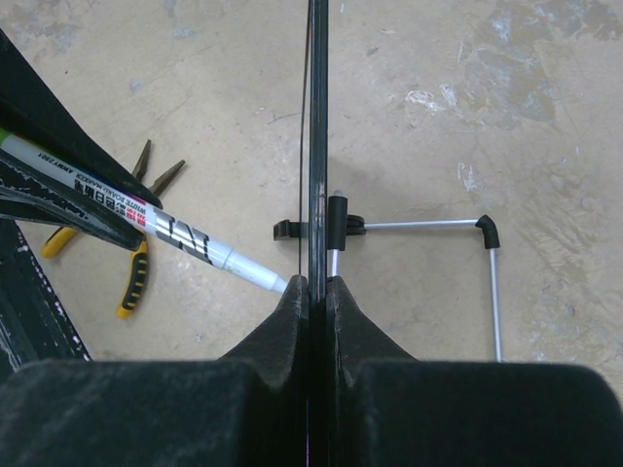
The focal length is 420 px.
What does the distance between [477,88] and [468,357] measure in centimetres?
21.5

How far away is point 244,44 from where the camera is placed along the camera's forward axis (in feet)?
1.309

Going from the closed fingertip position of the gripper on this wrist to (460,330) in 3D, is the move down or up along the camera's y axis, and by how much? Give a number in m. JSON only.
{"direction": "down", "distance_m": 0.045}

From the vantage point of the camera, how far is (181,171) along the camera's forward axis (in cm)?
39.3

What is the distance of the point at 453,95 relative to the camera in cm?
34.5

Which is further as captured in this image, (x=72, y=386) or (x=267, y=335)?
(x=267, y=335)

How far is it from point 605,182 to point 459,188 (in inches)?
4.16

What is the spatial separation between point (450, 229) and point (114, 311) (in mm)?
303

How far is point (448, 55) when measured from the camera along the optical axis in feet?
1.153

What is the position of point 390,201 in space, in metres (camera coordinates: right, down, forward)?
(0.065, -0.026, 0.343)

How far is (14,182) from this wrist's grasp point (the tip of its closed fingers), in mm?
107

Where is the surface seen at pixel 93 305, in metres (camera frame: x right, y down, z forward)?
(-0.201, 0.067, 0.393)

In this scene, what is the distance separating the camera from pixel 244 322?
1.169 feet

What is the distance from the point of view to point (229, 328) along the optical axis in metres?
0.359

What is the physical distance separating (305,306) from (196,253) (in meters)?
0.068

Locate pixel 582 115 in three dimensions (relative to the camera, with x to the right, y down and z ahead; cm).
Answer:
(21.0, -9.1, 31.9)

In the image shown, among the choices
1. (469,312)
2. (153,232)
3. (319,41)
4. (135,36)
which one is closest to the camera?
(319,41)

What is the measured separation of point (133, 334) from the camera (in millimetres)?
379

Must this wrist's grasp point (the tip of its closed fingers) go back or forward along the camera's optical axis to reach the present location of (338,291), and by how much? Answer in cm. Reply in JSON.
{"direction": "back", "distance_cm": 2.5}

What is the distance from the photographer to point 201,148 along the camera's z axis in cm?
39.2

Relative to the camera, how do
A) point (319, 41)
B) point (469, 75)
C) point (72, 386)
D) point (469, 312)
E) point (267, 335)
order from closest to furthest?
point (72, 386) < point (267, 335) < point (319, 41) < point (469, 312) < point (469, 75)

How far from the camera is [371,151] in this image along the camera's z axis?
354mm

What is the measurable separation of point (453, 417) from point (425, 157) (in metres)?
0.331

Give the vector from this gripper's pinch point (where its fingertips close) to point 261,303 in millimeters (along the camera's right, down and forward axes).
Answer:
(-44, 30, 208)

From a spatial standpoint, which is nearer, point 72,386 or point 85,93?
point 72,386

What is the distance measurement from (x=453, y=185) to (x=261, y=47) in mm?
217
